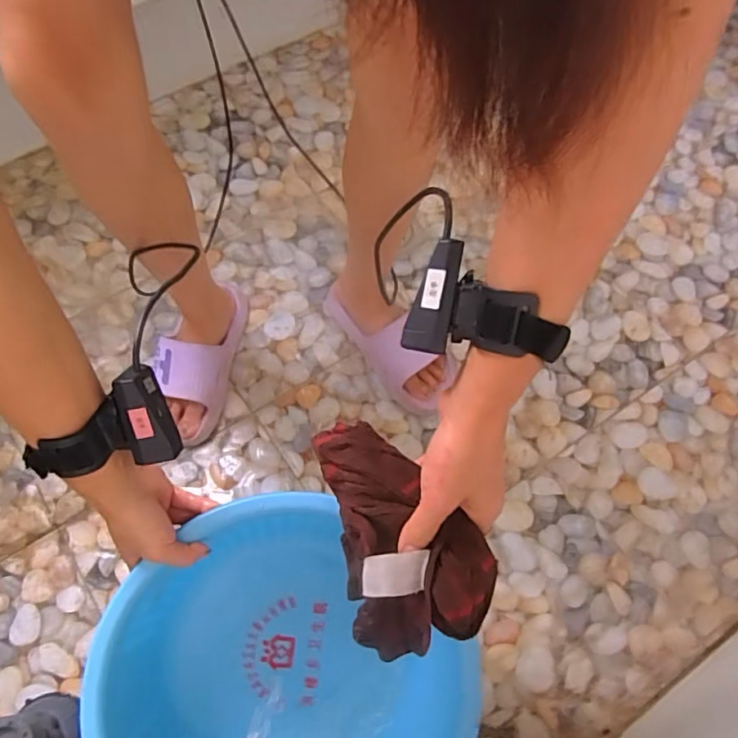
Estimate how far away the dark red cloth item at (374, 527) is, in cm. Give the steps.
Edges: (365, 423), (415, 655)
True span ≈ 17.2 cm
Span in the image = sqrt((415 - 365)^2 + (655 - 423)^2) = 237 px
Focal length ≈ 560 px
Distance = focal length * true span / span in the image = 560 * 17.2 / 237 = 40.6 cm
